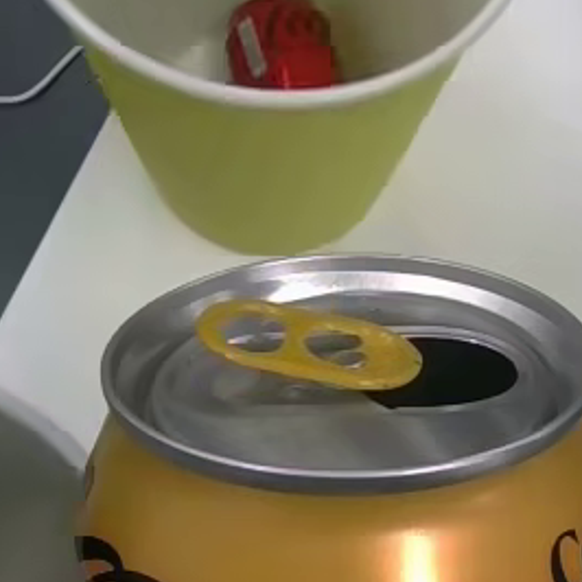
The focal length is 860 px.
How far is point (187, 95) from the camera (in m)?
0.31
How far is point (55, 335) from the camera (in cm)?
51.9
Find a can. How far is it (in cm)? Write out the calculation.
Pixel: (276, 38)
Edge pixels: (228, 39), (329, 39)
Size in the image = 329 - 228 = 101 px
Real size: about 6.1 cm
Depth = focal length * real size / size in the image = 860 * 6.1 / 101 = 51.9 cm
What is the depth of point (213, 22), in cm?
52.4
